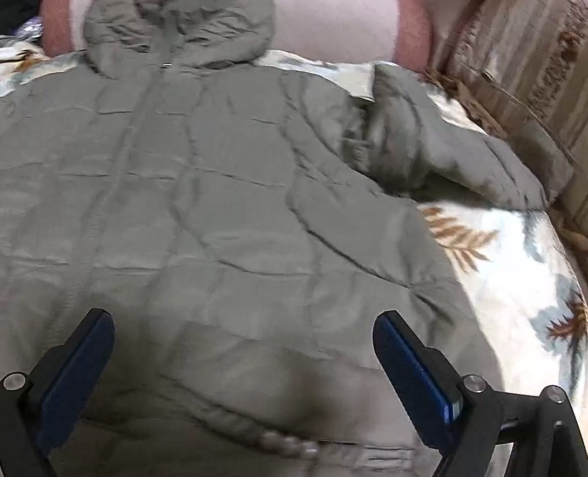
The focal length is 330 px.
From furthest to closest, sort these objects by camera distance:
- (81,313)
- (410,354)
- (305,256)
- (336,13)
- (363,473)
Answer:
(336,13), (305,256), (81,313), (363,473), (410,354)

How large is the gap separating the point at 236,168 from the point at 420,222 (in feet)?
0.521

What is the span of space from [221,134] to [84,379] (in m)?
0.271

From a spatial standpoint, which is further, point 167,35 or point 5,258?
point 167,35

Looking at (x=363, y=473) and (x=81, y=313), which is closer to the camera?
(x=363, y=473)

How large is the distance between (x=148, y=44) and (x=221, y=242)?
340mm

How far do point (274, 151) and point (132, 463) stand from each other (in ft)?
0.890

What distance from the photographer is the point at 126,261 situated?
191 mm

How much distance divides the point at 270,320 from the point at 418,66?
638 millimetres

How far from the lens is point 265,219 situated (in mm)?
237

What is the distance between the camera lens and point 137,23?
1.129 ft

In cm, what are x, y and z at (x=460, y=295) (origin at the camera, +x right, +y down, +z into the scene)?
(11.1, 3.8, 19.9)

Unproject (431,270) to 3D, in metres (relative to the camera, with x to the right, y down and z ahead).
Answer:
(0.095, 0.023, 0.213)

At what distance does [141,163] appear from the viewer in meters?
0.258

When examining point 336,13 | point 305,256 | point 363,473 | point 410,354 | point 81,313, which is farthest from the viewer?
point 336,13

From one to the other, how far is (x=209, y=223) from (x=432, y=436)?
0.192 meters

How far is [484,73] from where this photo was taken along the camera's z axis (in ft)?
1.603

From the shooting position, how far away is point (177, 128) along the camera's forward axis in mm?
298

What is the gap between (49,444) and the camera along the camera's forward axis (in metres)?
0.050

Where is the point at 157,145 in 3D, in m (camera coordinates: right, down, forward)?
(-0.123, -0.085, 0.277)

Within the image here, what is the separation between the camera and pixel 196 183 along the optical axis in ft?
0.831

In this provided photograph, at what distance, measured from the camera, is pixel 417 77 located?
0.559 m

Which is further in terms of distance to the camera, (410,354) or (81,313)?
(81,313)
